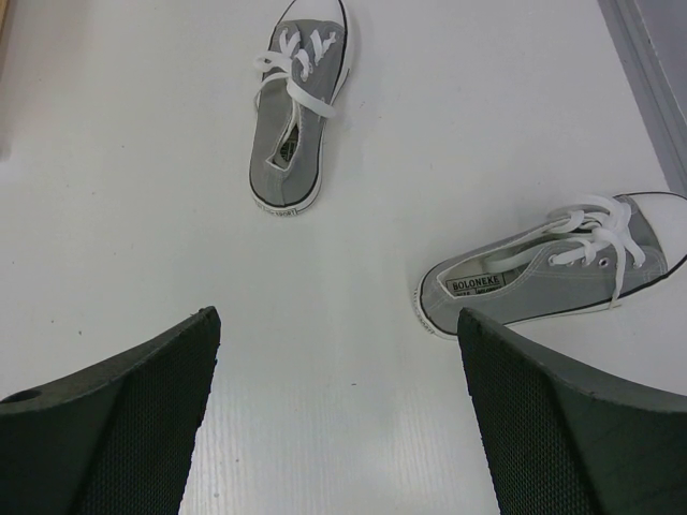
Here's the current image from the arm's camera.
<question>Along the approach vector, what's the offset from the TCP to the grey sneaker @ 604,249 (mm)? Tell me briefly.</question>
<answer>124mm along the approach axis.</answer>
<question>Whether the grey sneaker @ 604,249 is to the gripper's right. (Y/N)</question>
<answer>Y</answer>
